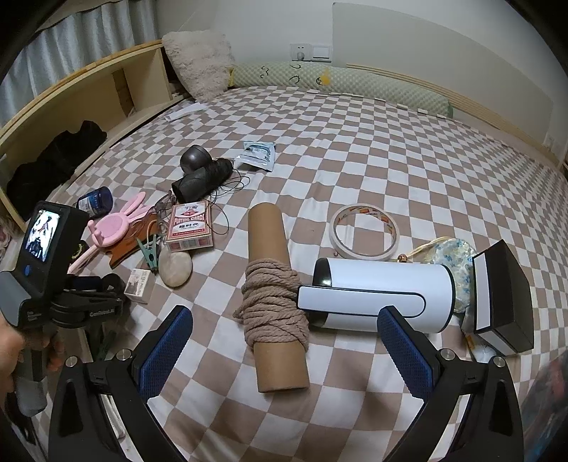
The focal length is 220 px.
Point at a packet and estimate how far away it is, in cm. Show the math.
Location: (257, 151)
Opposite edges: (239, 153), (275, 158)
Span in the image = √((275 − 239)² + (158 − 153)²) = 36 px
Real span ≈ 6.3 cm
Depth = focal length × real span ÷ span in the image = 220 × 6.3 ÷ 36 = 38.5 cm
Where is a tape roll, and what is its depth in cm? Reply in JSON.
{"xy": [366, 231], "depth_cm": 26.2}
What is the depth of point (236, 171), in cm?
36.3
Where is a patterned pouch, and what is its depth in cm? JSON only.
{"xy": [458, 256], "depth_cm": 20.1}
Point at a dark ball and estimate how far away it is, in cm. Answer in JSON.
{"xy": [194, 158], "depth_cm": 32.7}
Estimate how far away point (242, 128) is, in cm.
47.5
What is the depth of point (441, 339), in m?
0.170
